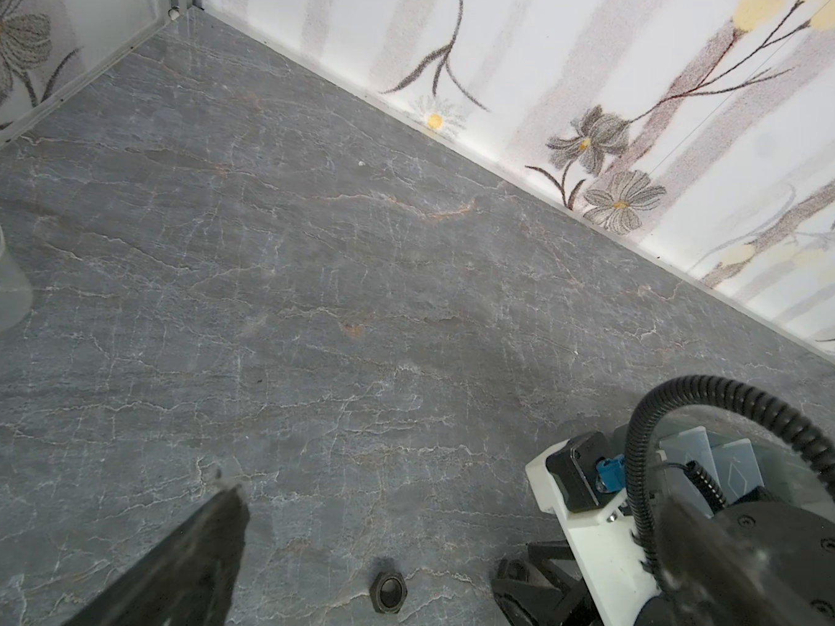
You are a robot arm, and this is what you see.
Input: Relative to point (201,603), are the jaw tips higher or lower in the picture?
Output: Higher
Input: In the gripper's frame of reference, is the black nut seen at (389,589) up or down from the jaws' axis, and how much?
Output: Down 8.0 inches
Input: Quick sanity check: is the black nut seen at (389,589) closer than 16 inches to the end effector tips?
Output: Yes
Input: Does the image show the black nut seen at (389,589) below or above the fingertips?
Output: Below
